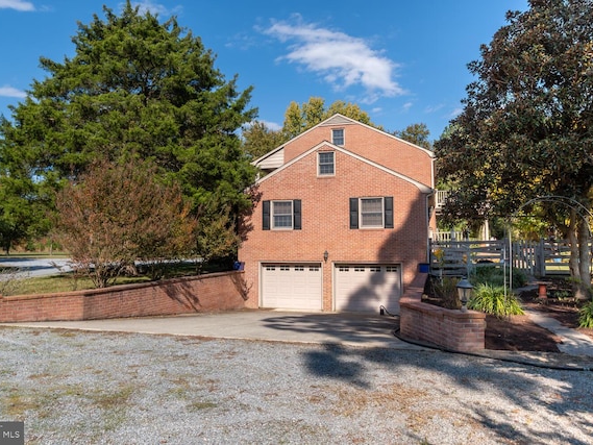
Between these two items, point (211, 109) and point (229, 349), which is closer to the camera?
point (229, 349)

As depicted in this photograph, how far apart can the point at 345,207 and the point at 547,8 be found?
9.00 meters

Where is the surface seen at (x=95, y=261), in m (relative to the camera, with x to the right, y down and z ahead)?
(-5.23, 1.00, 10.72)

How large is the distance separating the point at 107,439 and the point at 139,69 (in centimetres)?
1625

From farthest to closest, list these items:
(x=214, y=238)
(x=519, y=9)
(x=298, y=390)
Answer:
(x=214, y=238) → (x=519, y=9) → (x=298, y=390)

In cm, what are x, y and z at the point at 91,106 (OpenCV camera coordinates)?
(-788, -444, 1581)

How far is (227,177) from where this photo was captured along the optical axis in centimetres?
1623

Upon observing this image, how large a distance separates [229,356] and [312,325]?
15.2ft

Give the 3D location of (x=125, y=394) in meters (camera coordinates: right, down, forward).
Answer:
(-1.99, 2.00, 4.81)

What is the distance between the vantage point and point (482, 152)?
12.8 meters

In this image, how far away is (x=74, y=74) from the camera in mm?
17321

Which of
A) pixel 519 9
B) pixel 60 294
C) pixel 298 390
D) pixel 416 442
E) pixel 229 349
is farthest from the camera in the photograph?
pixel 519 9

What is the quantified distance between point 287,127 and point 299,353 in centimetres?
3961

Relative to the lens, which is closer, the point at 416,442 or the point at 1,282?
the point at 416,442

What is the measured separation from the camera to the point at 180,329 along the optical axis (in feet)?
29.3

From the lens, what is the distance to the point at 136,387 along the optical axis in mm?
5059

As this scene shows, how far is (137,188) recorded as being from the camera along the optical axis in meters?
11.5

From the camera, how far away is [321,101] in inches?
1769

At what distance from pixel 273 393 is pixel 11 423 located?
2678mm

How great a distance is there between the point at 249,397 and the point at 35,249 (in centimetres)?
6690

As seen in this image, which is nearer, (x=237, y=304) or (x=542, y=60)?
(x=542, y=60)

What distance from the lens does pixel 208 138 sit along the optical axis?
54.1 feet

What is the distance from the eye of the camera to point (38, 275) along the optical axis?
1888cm
